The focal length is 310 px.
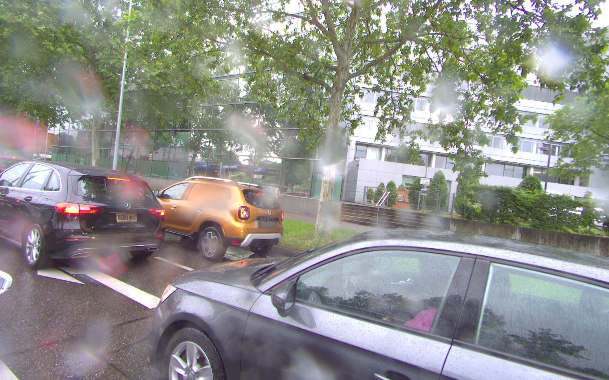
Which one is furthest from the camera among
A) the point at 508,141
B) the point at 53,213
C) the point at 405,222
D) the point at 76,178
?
the point at 405,222

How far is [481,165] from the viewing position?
872 cm

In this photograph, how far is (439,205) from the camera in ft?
60.4

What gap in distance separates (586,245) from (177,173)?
27.8 meters

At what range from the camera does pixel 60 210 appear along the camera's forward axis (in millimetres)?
4294

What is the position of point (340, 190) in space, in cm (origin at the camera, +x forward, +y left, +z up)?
(1952, -219, 48)

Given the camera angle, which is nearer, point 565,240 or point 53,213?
point 53,213

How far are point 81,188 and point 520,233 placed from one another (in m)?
16.7

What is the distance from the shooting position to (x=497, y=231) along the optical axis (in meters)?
15.1

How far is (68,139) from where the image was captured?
130 ft

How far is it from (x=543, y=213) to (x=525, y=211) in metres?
0.68

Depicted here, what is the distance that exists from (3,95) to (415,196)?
30293 mm

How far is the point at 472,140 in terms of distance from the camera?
887 centimetres

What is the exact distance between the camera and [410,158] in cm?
1188

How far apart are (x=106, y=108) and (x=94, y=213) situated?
17196mm

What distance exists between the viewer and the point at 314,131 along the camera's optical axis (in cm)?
1406

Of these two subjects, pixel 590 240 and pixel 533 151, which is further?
pixel 533 151

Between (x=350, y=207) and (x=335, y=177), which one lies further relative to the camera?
(x=350, y=207)

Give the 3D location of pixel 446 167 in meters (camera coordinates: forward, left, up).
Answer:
(45.90, -20.56, 4.39)

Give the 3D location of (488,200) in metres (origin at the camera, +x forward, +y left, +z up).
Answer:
(15.39, -8.97, -0.08)

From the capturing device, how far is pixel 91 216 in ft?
14.7

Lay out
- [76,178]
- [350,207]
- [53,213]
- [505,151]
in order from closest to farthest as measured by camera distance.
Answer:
[53,213], [76,178], [350,207], [505,151]

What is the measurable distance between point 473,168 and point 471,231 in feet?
26.5
